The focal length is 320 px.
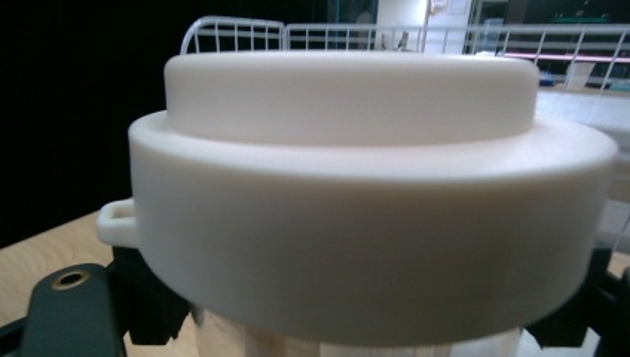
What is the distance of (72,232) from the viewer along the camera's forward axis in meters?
0.411

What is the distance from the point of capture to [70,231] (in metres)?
0.414

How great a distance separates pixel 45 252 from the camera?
37.6 centimetres

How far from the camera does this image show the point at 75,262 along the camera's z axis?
1.169ft

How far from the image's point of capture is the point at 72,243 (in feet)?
1.277
